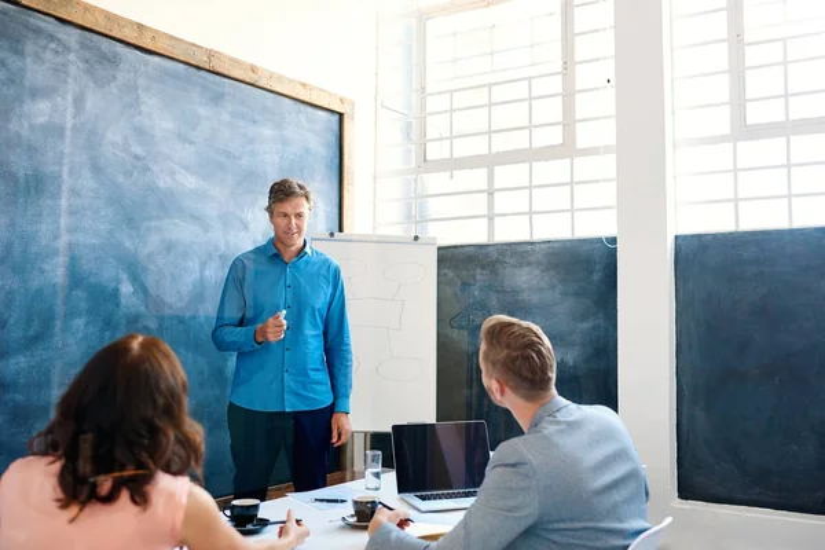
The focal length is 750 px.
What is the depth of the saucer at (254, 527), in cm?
191.7
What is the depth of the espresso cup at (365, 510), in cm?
200.8
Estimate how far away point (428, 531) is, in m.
1.957
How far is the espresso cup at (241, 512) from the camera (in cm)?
194.1
